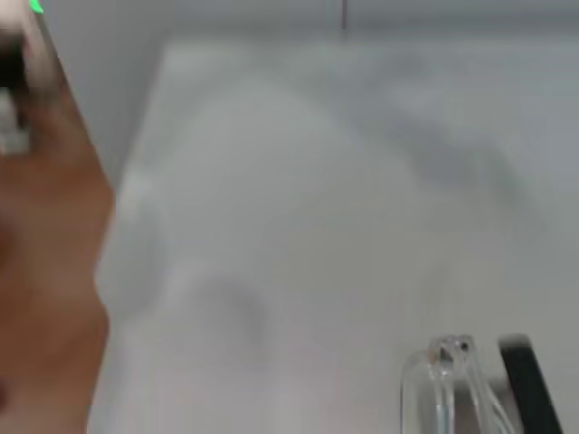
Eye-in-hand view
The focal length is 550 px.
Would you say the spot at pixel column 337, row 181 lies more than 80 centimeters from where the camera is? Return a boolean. False
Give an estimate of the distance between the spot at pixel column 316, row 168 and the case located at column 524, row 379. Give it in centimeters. 30.0 centimeters
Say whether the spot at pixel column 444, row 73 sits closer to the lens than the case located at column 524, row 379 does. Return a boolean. False
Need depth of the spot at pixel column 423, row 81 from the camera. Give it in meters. 0.653 meters
